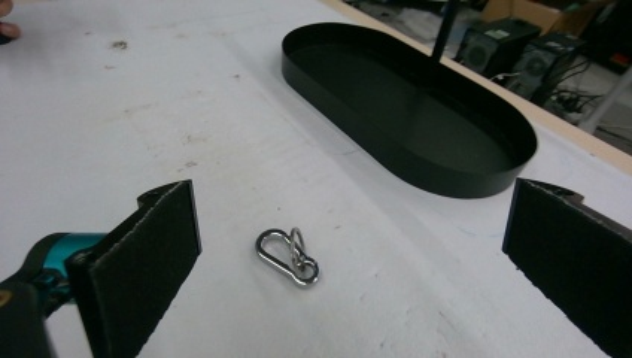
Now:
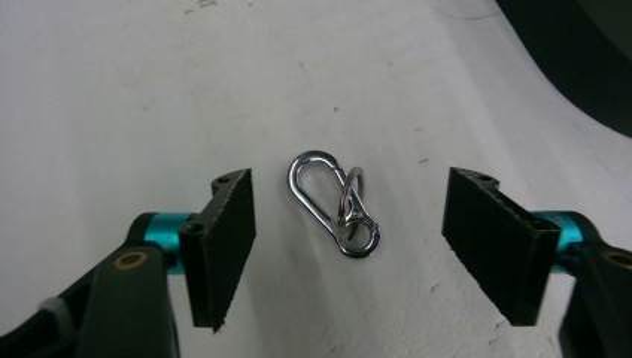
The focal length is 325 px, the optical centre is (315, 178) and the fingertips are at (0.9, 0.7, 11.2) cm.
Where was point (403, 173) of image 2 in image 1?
[326, 236]
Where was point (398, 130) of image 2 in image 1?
[318, 213]
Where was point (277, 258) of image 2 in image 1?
[257, 299]
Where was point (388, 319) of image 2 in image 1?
[337, 323]
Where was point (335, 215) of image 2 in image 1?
[290, 263]
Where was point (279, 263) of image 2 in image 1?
[258, 301]
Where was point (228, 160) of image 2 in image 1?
[214, 246]
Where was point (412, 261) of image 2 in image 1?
[344, 284]
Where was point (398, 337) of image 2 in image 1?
[347, 333]
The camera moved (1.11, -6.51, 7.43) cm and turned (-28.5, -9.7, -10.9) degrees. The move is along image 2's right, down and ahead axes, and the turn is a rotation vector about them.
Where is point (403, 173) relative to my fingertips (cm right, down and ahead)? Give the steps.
Same point in image 1: (326, 236)
Lens distortion: small
With the camera's turn undone = (326, 236) rotated by (28.5, 9.7, 10.9) degrees = (389, 77)
Shift in y = 77 - 173 = -96 px
Pixels from centre = 77 - 178 = -101 px
Depth = (focal length * move down - pixels from centre * move ahead) / shift = (325 * (-6.51) - (-101) * 7.43) / (-96) = (-2115.75 - (-750.43)) / (-96) = -1365.32 / (-96) = 14.2 cm
Right of the camera = (x - centre x) * depth / focal length = (403 - 315) * 14.2 / 325 = 3.8 cm
Down from the camera = (y - centre y) * depth / focal length = (173 - 178) * 14.2 / 325 = -0.2 cm
Offset = (right, down, depth) - fingertips = (3.8, -0.2, 14.2) - (0.9, 0.7, 11.2) = (2.9, -0.9, 3.0) cm
Would the fingertips close on that exact spot? no
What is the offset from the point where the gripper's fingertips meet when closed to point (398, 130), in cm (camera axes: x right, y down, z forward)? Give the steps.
Same point in image 1: (318, 213)
Lens distortion: small
With the camera's turn undone = (318, 213) rotated by (28.5, 9.7, 10.9) degrees = (386, 50)
Shift in y = 50 - 130 = -80 px
Pixels from centre = 50 - 178 = -128 px
Depth = (focal length * move down - pixels from centre * move ahead) / shift = (325 * (-6.51) - (-128) * 7.43) / (-80) = (-2115.75 - (-951.04)) / (-80) = -1164.71 / (-80) = 14.6 cm
Right of the camera = (x - centre x) * depth / focal length = (398 - 315) * 14.6 / 325 = 3.7 cm
Down from the camera = (y - centre y) * depth / focal length = (130 - 178) * 14.6 / 325 = -2.2 cm
Offset = (right, down, depth) - fingertips = (3.7, -2.2, 14.6) - (0.9, 0.7, 11.2) = (2.8, -2.9, 3.4) cm
Would the fingertips close on that exact spot? no
